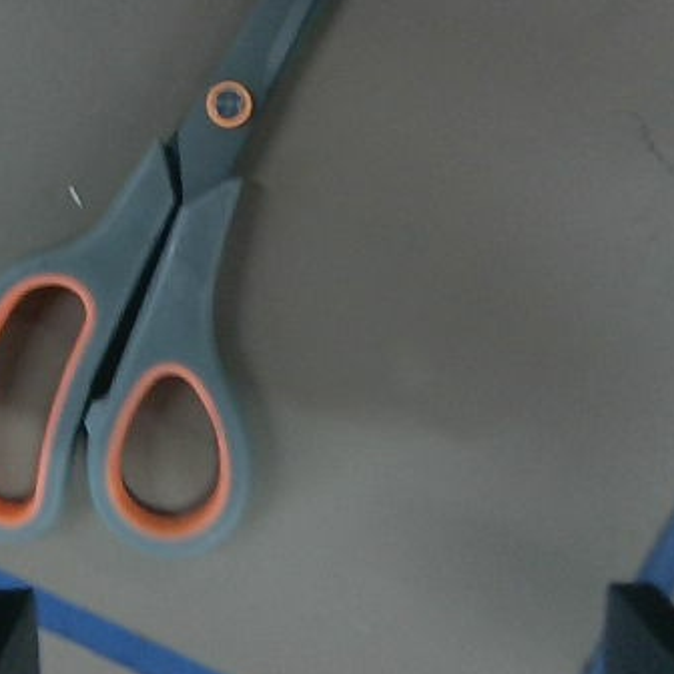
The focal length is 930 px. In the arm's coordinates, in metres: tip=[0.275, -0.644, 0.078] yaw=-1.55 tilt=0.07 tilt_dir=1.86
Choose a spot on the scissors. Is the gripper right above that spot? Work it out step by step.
Scissors: pixel (141, 273)
Going straight down, the gripper lands at: (312, 467)
Error right in the image ~ -0.041 m
Error up in the image ~ 0.050 m
Image right, in the arm's axes = (cos(yaw), sin(yaw)) = (cos(-1.55), sin(-1.55)) = (0.021, -1.000)
Image up, in the arm's axes = (-sin(yaw), cos(yaw)) = (1.000, 0.021)
Move = error right * image right + error up * image up = -0.041 * (0.021, -1.000) + 0.050 * (1.000, 0.021) = (0.049, 0.042) m
Target = tip + move = (0.275, -0.644) + (0.049, 0.042) = (0.324, -0.602) m
Length of the move = sqrt(0.049**2 + 0.042**2) = 0.065 m
Lined up (within 0.02 m)? 0.065 >= 0.02, so no
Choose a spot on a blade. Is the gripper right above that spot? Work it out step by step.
Blade: pixel (207, 151)
Going straight down, the gripper lands at: (312, 467)
Error right in the image ~ -0.025 m
Error up in the image ~ 0.079 m
Image right, in the arm's axes = (cos(yaw), sin(yaw)) = (cos(-1.55), sin(-1.55)) = (0.021, -1.000)
Image up, in the arm's axes = (-sin(yaw), cos(yaw)) = (1.000, 0.021)
Move = error right * image right + error up * image up = -0.025 * (0.021, -1.000) + 0.079 * (1.000, 0.021) = (0.078, 0.027) m
Target = tip + move = (0.275, -0.644) + (0.078, 0.027) = (0.353, -0.617) m
Length of the move = sqrt(0.078**2 + 0.027**2) = 0.083 m
Lined up (within 0.02 m)? 0.083 >= 0.02, so no
